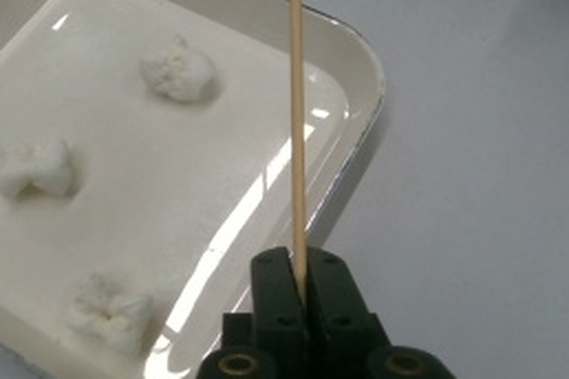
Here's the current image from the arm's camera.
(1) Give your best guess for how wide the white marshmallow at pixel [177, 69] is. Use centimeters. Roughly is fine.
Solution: 2 centimeters
